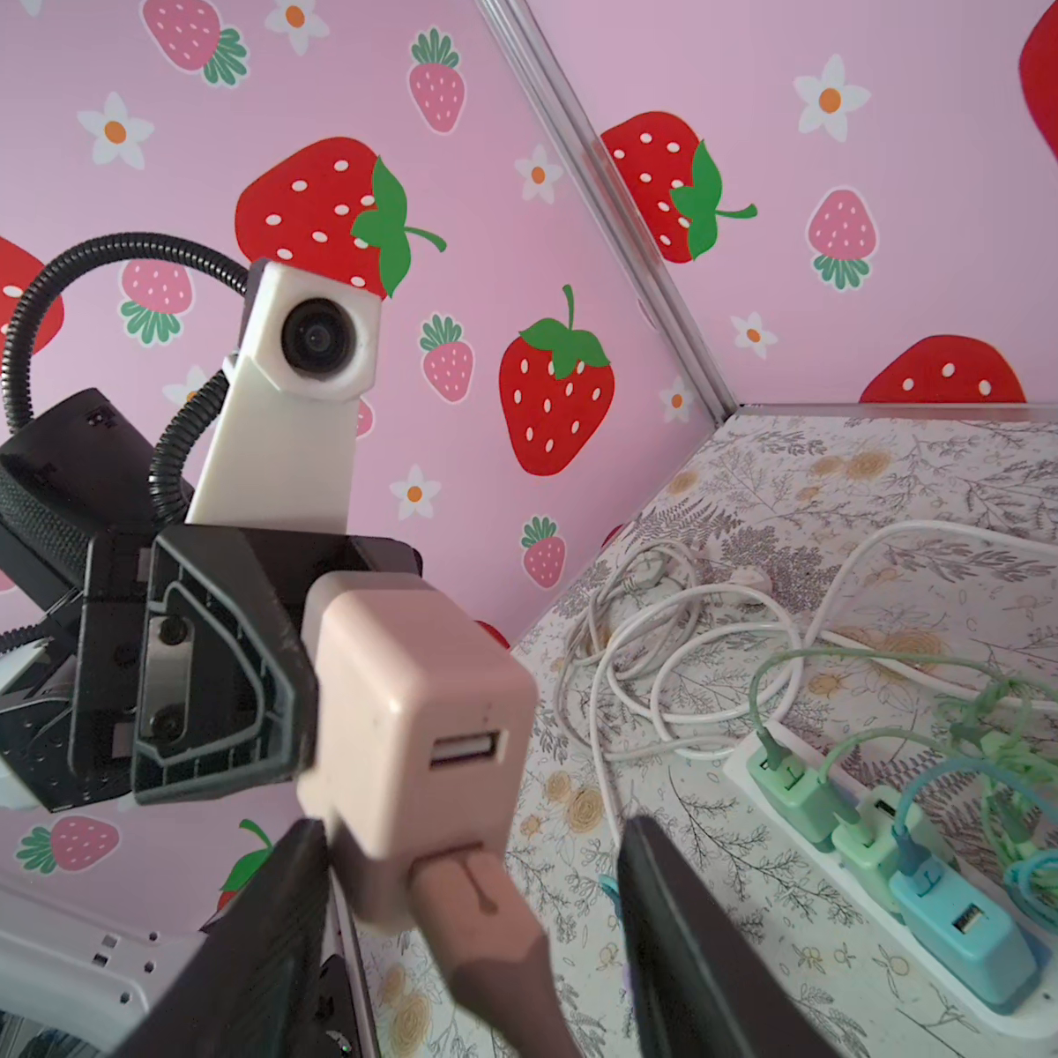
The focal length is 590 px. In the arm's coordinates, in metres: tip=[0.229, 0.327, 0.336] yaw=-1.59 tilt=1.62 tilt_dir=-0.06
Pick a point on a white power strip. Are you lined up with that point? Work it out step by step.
White power strip: at (1046, 1023)
Where the gripper would land, going straight down: (478, 857)
Error right in the picture ~ 0.081 m
Error up in the picture ~ 0.085 m (measured parallel to the ground, though from here the point appears below the landing spot)
Picture right, in the arm's axes = (cos(yaw), sin(yaw)) = (cos(-1.59), sin(-1.59)) = (-0.019, -1.000)
Picture up, in the arm's axes = (-sin(yaw), cos(yaw)) = (1.000, -0.019)
Move = error right * picture right + error up * picture up = 0.081 * (-0.019, -1.000) + 0.085 * (1.000, -0.019) = (0.083, -0.083) m
Target = tip + move = (0.229, 0.327) + (0.083, -0.083) = (0.312, 0.244) m
Length of the move = sqrt(0.083**2 + (-0.083)**2) = 0.117 m
Lined up (within 0.02 m)? 0.117 >= 0.02, so no
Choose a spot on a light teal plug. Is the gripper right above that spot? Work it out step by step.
Light teal plug: at (964, 927)
Where the gripper would land, going straight down: (478, 857)
Error right in the picture ~ 0.073 m
Error up in the picture ~ 0.098 m (measured parallel to the ground, though from here the point appears below the landing spot)
Picture right, in the arm's axes = (cos(yaw), sin(yaw)) = (cos(-1.59), sin(-1.59)) = (-0.019, -1.000)
Picture up, in the arm's axes = (-sin(yaw), cos(yaw)) = (1.000, -0.019)
Move = error right * picture right + error up * picture up = 0.073 * (-0.019, -1.000) + 0.098 * (1.000, -0.019) = (0.097, -0.075) m
Target = tip + move = (0.229, 0.327) + (0.097, -0.075) = (0.326, 0.252) m
Length of the move = sqrt(0.097**2 + (-0.075)**2) = 0.123 m
Lined up (within 0.02 m)? 0.123 >= 0.02, so no
